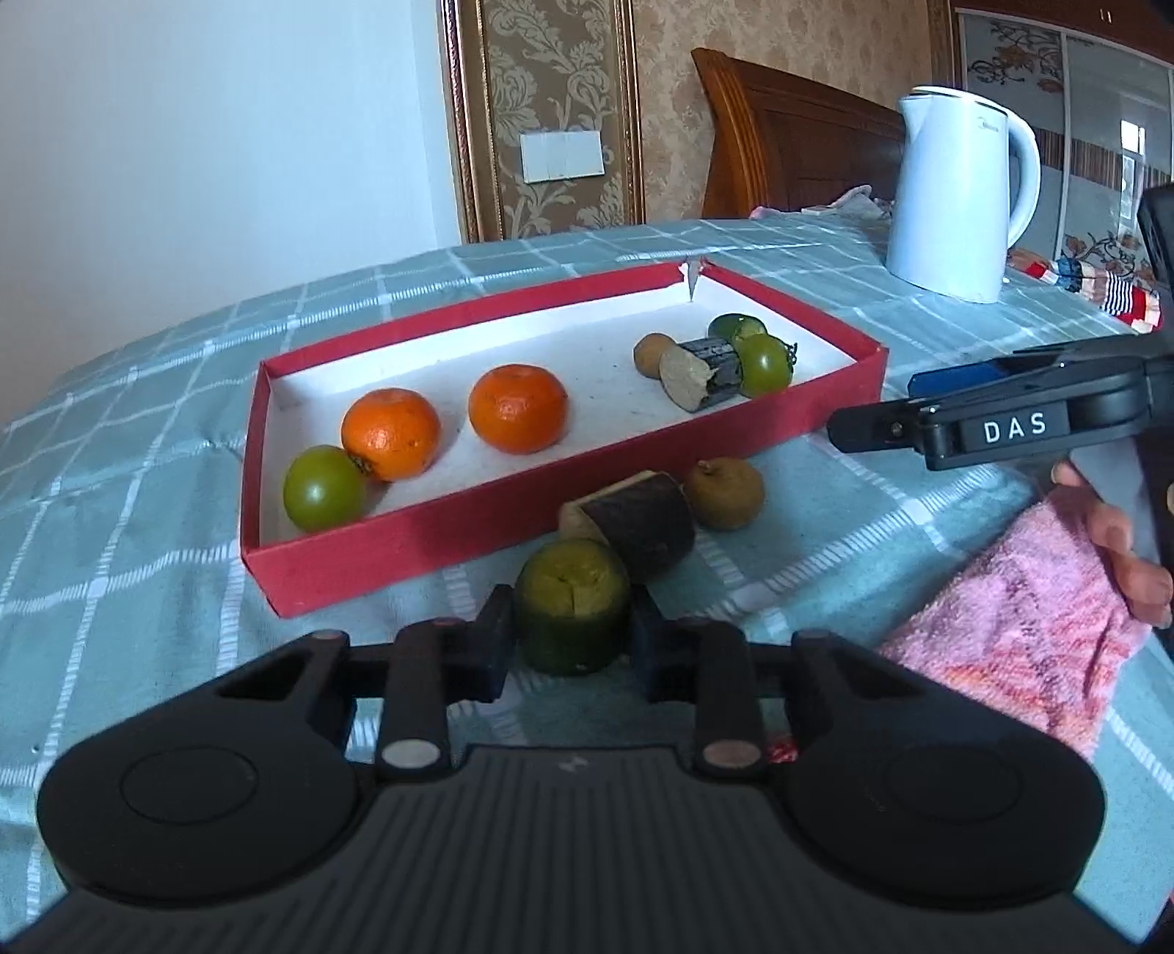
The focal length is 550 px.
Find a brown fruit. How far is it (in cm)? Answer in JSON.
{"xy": [725, 494], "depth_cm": 19.0}
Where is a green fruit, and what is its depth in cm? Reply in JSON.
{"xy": [573, 604], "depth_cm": 13.6}
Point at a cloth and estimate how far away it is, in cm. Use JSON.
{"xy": [147, 470], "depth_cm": 25.8}
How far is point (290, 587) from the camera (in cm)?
16.4
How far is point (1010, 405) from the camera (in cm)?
12.3
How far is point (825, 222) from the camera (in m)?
0.753
